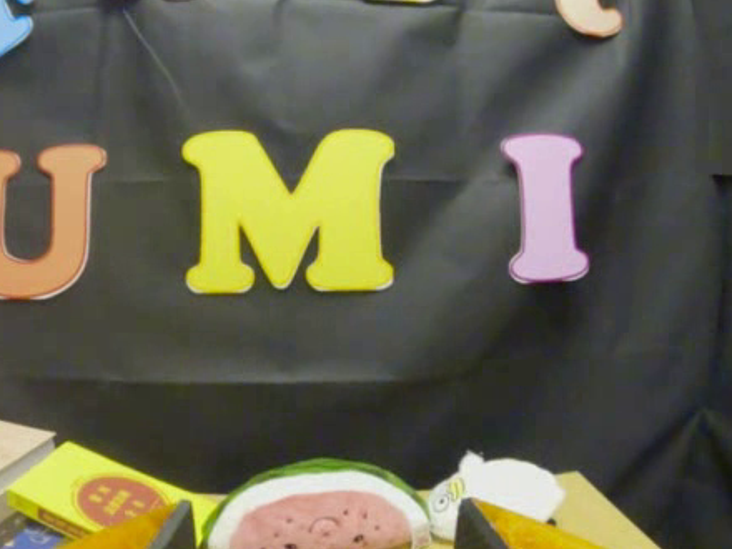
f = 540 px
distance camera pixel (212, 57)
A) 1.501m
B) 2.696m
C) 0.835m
C) 0.835m
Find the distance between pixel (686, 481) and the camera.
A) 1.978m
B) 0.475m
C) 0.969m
C) 0.969m
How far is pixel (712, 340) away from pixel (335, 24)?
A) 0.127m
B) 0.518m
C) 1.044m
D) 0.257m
C) 1.044m
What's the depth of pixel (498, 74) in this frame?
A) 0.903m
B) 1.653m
A) 0.903m
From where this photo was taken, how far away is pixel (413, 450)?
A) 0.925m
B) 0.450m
A) 0.925m
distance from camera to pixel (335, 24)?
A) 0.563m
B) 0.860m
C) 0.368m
B) 0.860m
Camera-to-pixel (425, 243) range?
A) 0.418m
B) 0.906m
B) 0.906m
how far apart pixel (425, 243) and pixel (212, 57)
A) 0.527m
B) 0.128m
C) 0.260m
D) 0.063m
A) 0.527m
